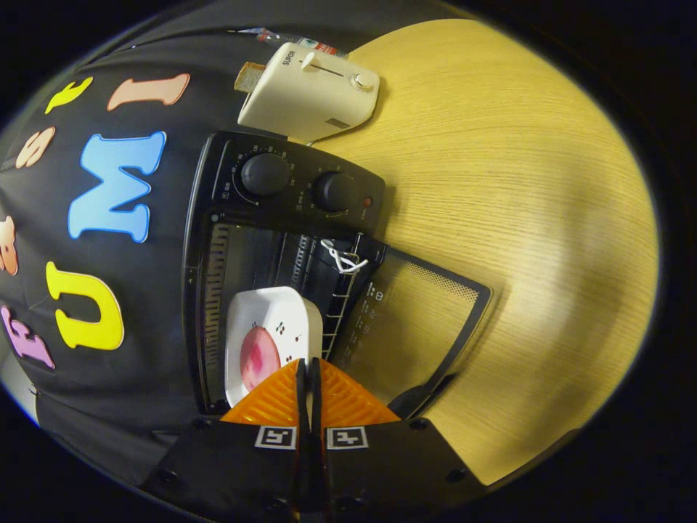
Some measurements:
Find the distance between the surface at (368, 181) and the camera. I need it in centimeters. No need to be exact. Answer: Somewhere near 20 centimeters.
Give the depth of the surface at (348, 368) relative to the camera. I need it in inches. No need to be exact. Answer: Close to 10 inches.
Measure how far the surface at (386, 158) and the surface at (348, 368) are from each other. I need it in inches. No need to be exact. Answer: My estimate is 11 inches.
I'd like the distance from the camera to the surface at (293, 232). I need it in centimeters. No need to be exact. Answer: The depth is 18 centimeters.
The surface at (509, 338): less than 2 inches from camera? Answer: no
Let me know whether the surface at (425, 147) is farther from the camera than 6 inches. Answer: yes
